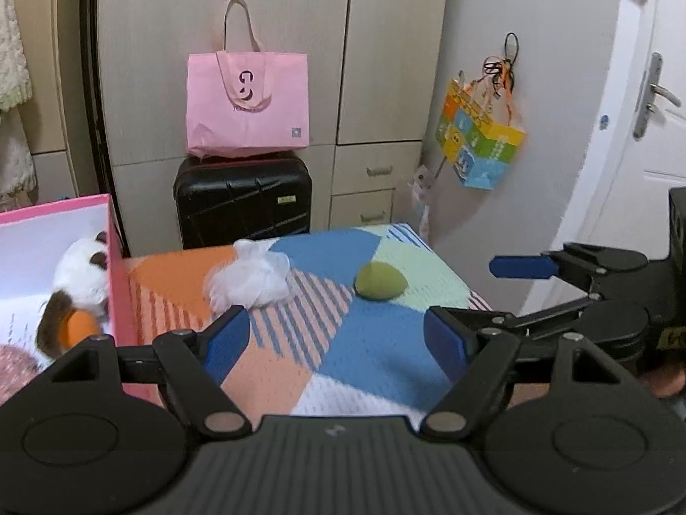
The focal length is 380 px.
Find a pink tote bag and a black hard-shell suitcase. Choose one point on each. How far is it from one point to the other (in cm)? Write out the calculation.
Pink tote bag: pixel (248, 102), depth ≈ 89.6 cm
Black hard-shell suitcase: pixel (256, 198), depth ≈ 92.2 cm
Offset in the image plane ≈ 24.2 cm
Depth offset = 92.2 − 89.6 = 2.6 cm
Distance = √(offset in the image plane² + depth offset²) = √(24.2² + 2.6²) = 24.3 cm
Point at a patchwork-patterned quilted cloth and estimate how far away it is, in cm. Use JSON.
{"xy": [329, 351], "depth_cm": 33.3}
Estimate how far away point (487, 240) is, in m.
1.043
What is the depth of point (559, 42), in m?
0.691
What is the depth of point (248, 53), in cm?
88.0
